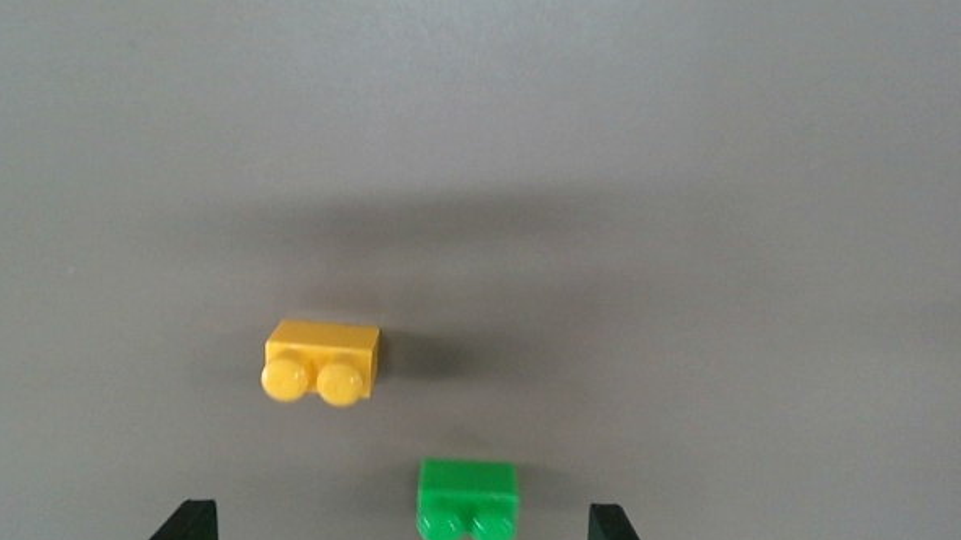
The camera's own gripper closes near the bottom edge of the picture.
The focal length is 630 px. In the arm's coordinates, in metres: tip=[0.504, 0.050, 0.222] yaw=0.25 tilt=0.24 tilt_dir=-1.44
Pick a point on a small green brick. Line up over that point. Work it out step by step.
Small green brick: at (467, 496)
Spot straight below the gripper: (439, 260)
Gap right in the image: about 0.017 m
Gap up in the image: about -0.141 m
Image right, in the arm's axes = (cos(yaw), sin(yaw)) = (cos(0.25), sin(0.25)) = (0.969, 0.247)
Image up, in the arm's axes = (-sin(yaw), cos(yaw)) = (-0.247, 0.969)
Move = gap right * image right + gap up * image up = 0.017 * (0.969, 0.247) + (-0.141) * (-0.247, 0.969) = (0.051, -0.132) m
Goal = tip + move = (0.504, 0.050) + (0.051, -0.132) = (0.555, -0.082) m
Distance to move = sqrt(0.051^2 + (-0.132)^2) = 0.142 m
Lined up to begin with (within 0.02 m)? 0.142 >= 0.02, so no
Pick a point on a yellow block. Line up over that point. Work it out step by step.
Yellow block: at (327, 358)
Spot straight below the gripper: (439, 260)
Gap right in the image: about -0.063 m
Gap up in the image: about -0.046 m
Image right, in the arm's axes = (cos(yaw), sin(yaw)) = (cos(0.25), sin(0.25)) = (0.969, 0.247)
Image up, in the arm's axes = (-sin(yaw), cos(yaw)) = (-0.247, 0.969)
Move = gap right * image right + gap up * image up = -0.063 * (0.969, 0.247) + (-0.046) * (-0.247, 0.969) = (-0.050, -0.060) m
Goal = tip + move = (0.504, 0.050) + (-0.050, -0.060) = (0.454, -0.010) m
Distance to move = sqrt((-0.050)^2 + (-0.060)^2) = 0.078 m
Lined up to begin with (within 0.02 m)? 0.078 >= 0.02, so no
